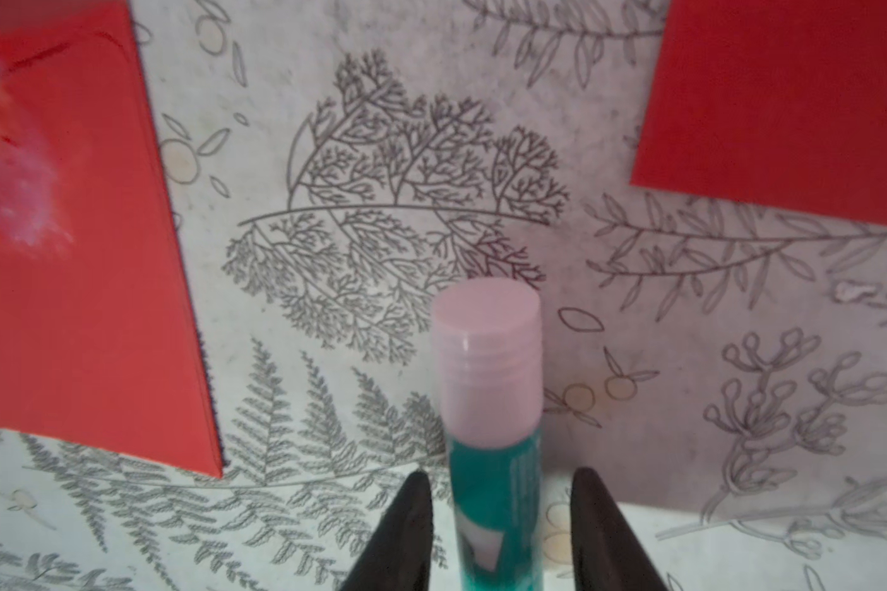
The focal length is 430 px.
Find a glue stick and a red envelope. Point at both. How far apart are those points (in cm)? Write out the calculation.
Glue stick: pixel (504, 491), depth ~ 8.2 cm
Red envelope: pixel (49, 338), depth ~ 10.4 cm
Offset across the image ~ 11.3 cm
Depth offset = 10.4 - 8.2 = 2.2 cm
Straight-line distance = sqrt(offset across the image**2 + depth offset**2) = sqrt(11.3**2 + 2.2**2) = 11.5 cm
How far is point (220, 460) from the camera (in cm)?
11.5
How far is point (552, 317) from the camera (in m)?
0.093
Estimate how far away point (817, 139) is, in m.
0.076
